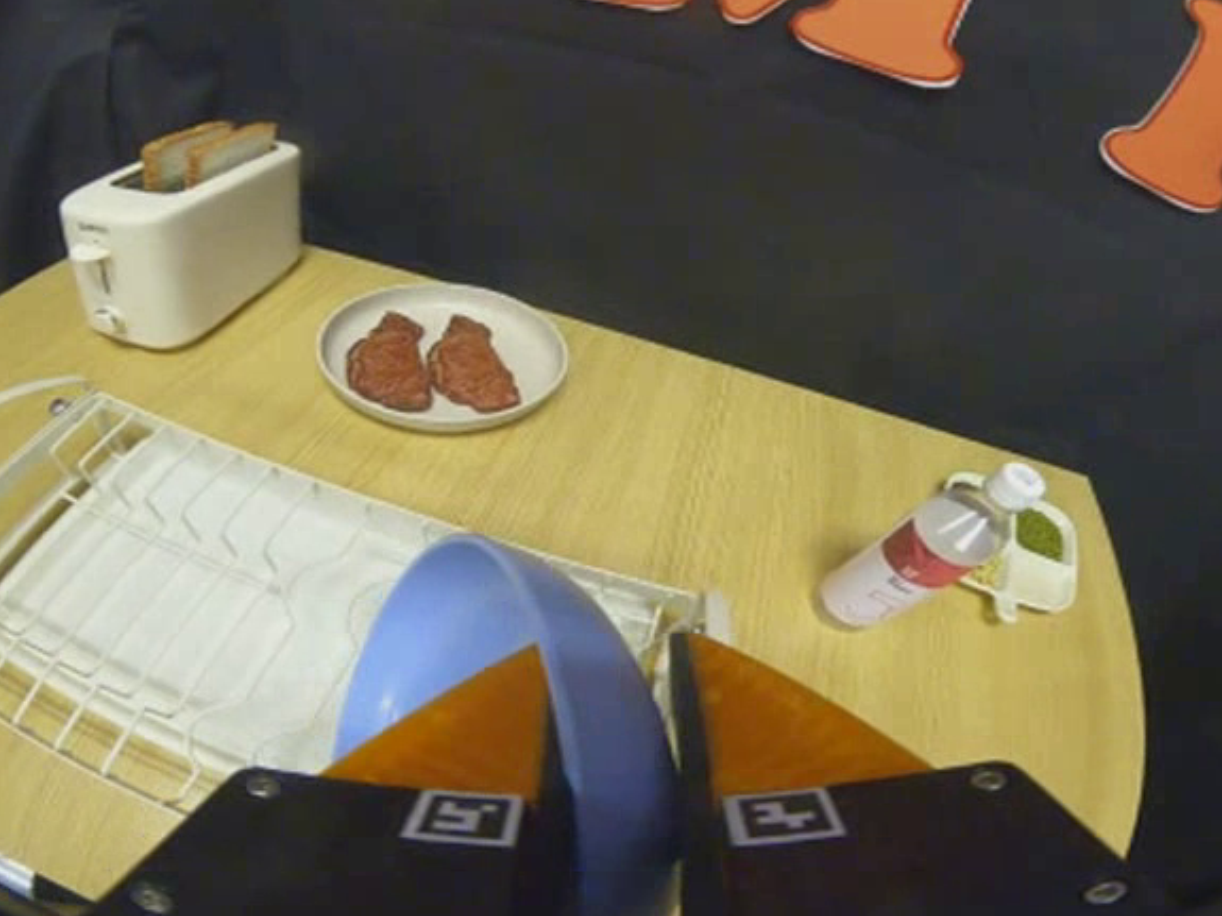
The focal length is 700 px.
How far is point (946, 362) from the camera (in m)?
0.628
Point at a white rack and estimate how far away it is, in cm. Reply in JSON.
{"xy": [137, 598], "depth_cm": 32.8}
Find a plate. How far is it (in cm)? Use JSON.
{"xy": [430, 300], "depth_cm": 58.5}
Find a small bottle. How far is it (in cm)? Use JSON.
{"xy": [940, 545], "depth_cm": 36.4}
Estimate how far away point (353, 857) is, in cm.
6.0
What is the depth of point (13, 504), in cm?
33.6
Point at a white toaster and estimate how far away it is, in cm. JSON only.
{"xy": [175, 253], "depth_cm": 42.1}
